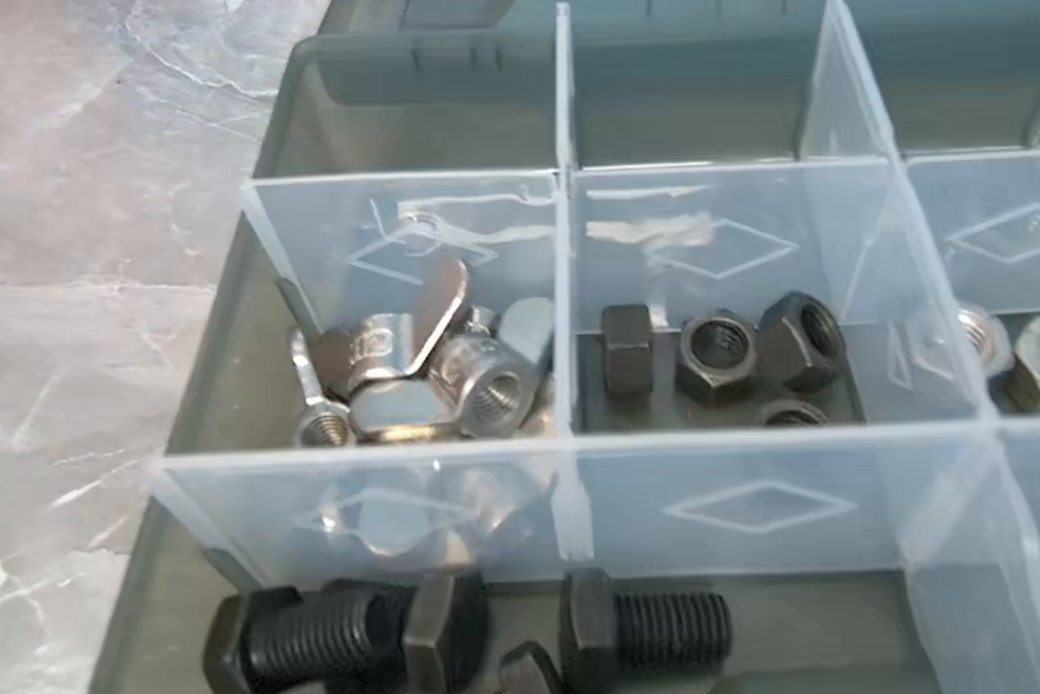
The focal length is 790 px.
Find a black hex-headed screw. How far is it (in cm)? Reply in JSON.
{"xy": [337, 635], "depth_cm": 14.7}
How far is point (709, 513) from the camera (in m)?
0.153
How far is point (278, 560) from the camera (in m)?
0.159
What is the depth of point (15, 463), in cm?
20.3
